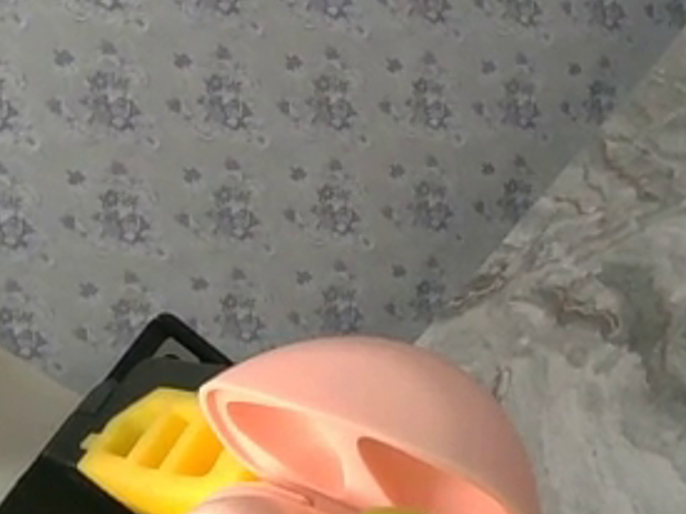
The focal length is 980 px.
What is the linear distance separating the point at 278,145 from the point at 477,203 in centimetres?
19.2

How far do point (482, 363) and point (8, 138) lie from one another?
373 millimetres

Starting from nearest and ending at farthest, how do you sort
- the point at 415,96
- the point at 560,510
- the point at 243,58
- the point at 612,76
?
the point at 560,510
the point at 243,58
the point at 415,96
the point at 612,76

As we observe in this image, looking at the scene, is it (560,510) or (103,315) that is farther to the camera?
(103,315)

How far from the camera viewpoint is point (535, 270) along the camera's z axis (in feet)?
2.402

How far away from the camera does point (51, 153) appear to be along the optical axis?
688 mm

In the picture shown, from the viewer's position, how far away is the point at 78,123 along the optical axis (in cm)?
69.1

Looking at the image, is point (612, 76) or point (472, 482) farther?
point (612, 76)

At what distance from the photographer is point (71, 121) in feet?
2.257

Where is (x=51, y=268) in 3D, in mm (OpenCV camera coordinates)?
(-216, 8, 710)

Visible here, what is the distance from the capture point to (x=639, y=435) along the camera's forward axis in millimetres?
578

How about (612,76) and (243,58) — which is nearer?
(243,58)

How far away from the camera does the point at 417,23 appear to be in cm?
77.8

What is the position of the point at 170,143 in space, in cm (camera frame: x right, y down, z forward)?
(-13.0, -8.6, 72.2)

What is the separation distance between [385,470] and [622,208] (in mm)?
623

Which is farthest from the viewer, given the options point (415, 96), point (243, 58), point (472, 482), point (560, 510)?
point (415, 96)

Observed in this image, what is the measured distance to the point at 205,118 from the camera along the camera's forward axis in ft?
2.388

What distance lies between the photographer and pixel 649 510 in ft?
1.780

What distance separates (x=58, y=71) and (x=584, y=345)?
1.334 ft

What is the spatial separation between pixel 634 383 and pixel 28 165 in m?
0.432

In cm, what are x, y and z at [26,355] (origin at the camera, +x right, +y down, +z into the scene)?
(-23.8, 7.3, 72.1)

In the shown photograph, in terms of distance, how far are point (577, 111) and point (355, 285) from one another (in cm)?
25.1

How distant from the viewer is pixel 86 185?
705mm
